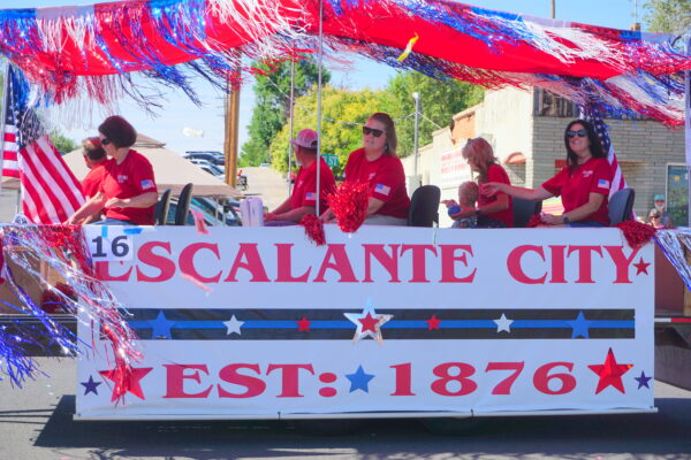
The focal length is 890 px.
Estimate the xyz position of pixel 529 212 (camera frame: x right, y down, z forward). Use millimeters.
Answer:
(1480, -144, 7195)

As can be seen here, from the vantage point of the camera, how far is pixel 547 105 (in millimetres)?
18344

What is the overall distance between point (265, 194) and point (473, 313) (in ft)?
115

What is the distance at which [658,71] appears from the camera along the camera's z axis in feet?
19.6

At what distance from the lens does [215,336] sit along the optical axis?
5.43m

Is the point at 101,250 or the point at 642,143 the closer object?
the point at 101,250

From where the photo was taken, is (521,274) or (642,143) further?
(642,143)

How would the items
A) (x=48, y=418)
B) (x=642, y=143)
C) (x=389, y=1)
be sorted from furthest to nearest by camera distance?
(x=642, y=143) → (x=48, y=418) → (x=389, y=1)

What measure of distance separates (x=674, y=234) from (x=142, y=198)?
3476 mm

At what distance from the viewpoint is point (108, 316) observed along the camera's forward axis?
528cm

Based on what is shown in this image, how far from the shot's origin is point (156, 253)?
5.40 metres

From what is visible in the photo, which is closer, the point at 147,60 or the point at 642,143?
the point at 147,60

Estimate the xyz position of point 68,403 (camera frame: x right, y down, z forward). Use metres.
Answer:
(-2.19, 1.37, 7.05)

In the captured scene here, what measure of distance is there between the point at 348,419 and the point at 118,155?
7.69 ft

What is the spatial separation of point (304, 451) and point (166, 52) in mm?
2623

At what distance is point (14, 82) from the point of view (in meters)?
5.95

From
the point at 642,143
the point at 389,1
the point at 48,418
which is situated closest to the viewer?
the point at 389,1

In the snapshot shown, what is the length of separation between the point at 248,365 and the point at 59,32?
2324 mm

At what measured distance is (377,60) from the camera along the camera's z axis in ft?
21.1

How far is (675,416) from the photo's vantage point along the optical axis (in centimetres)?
698

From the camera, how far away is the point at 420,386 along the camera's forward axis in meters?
5.58

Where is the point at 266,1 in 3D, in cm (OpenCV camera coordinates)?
(-47, -136, 532)

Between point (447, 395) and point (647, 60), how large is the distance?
2.55 meters
